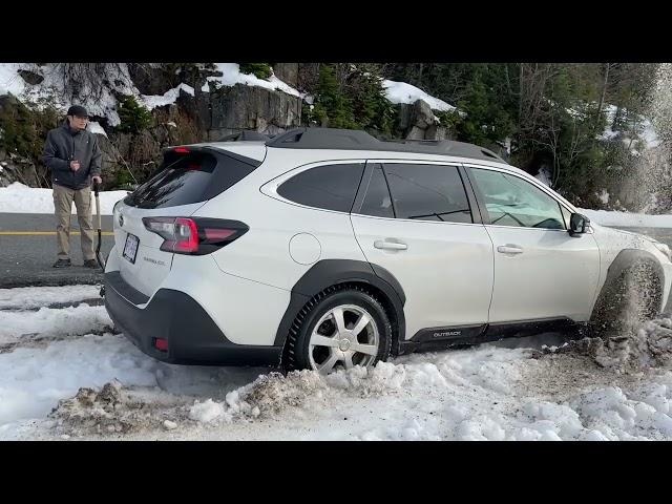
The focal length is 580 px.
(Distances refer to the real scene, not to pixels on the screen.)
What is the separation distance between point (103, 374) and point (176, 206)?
1291 millimetres

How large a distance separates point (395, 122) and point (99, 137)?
10.5 meters

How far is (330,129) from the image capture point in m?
4.26

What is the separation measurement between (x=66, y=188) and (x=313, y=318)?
492cm

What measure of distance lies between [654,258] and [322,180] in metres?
3.28

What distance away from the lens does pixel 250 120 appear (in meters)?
19.1

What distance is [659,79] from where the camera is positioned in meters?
17.1

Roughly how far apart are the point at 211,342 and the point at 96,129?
1587 centimetres

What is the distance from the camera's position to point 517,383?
4105mm

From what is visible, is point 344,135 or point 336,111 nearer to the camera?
point 344,135

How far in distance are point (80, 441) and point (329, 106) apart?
19.0 meters

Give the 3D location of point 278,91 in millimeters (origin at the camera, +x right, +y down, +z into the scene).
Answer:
(-1926, -5389, 19562)

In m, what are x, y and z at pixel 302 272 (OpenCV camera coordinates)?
(-0.21, 0.13, 3.64)

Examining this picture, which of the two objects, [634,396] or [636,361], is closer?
[634,396]

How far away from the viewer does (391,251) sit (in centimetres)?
396

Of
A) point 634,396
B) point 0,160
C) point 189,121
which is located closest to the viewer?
point 634,396

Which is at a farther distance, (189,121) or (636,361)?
(189,121)

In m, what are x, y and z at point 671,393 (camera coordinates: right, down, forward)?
(2.22, 0.93, 3.84)

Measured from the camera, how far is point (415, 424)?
331cm

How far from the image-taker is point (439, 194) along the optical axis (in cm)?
433

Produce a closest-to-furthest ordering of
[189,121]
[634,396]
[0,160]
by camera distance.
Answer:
[634,396] → [0,160] → [189,121]

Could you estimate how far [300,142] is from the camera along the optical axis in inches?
158

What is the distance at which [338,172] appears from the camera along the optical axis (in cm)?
400
